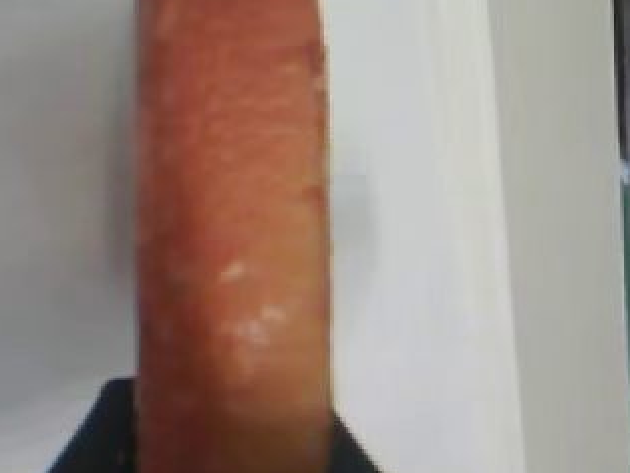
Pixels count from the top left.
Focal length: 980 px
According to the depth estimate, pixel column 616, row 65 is 0.20 m from the camera.
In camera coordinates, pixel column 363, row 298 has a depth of 0.20 m.
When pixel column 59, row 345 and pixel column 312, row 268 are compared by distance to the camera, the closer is pixel column 312, row 268.
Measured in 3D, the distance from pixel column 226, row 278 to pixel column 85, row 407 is 0.11 m.
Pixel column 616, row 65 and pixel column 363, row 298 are 0.07 m apart.
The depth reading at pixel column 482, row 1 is 0.20 m.
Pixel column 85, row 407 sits 0.18 m from the camera.
